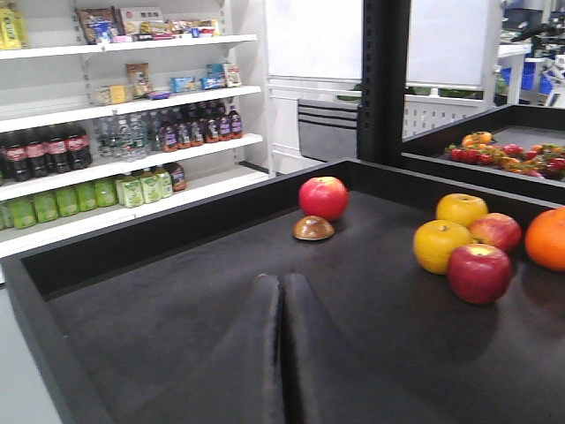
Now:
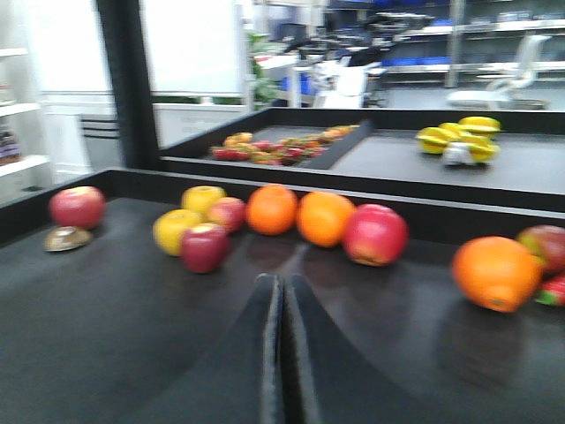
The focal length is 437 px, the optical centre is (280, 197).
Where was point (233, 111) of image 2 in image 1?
[467, 106]
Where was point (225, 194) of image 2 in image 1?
[489, 208]
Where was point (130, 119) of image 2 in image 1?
[377, 110]
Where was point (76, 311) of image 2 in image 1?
[337, 315]
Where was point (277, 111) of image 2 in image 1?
[522, 110]
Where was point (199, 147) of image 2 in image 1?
[431, 145]
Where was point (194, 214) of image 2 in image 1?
[463, 229]
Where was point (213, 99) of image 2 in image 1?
[440, 91]
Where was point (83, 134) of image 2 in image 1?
[297, 118]
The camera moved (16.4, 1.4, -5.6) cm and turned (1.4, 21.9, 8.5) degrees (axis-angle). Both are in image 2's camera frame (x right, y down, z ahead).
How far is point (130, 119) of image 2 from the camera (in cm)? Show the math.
Match in image 1: (377, 110)
Lens distortion: small
With the camera's turn undone = (377, 110) rotated by (-1.4, -21.9, -8.5) degrees = (195, 121)
Disparity in x = 195 − 130 = 65 px
Pixels from centre = 195 − 280 = -85 px
Depth = (focal length × move right − pixels from centre × move ahead) / disparity = (437 × 16.4 − (-85) × (-5.6)) / 65 = (7166.8 − 476) / 65 = 6690.8 / 65 = 102.9 cm
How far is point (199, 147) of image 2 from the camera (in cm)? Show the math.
Match in image 1: (431, 145)
Lens distortion: small
With the camera's turn undone = (431, 145) rotated by (-1.4, -21.9, -8.5) degrees = (251, 150)
Disparity in x = 251 − 199 = 52 px
Pixels from centre = 251 − 280 = -29 px
Depth = (focal length × move right − pixels from centre × move ahead) / disparity = (437 × 16.4 − (-29) × (-5.6)) / 52 = (7166.8 − 162.4) / 52 = 7004.4 / 52 = 134.7 cm
